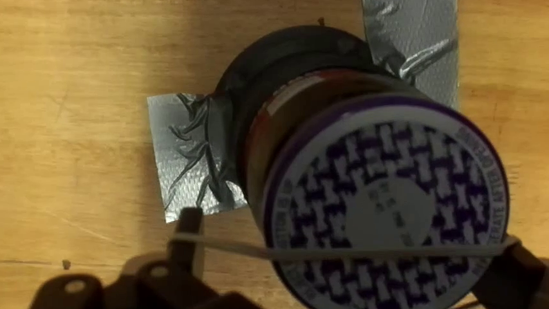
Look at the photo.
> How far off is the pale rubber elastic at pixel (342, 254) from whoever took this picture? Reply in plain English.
It's about 13.0 centimeters away.
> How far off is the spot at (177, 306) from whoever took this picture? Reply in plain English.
It's about 9.8 centimeters away.
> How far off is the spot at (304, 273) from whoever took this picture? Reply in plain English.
It's about 13.2 centimeters away.
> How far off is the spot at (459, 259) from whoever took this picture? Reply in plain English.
It's about 13.6 centimeters away.
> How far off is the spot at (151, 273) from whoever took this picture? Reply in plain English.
It's about 11.1 centimeters away.
